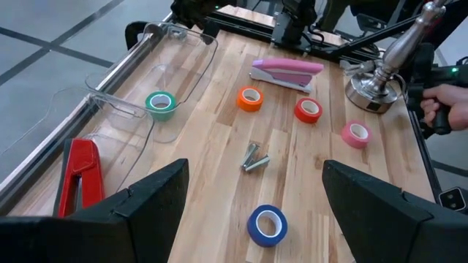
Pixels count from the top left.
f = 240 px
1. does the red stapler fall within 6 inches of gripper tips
No
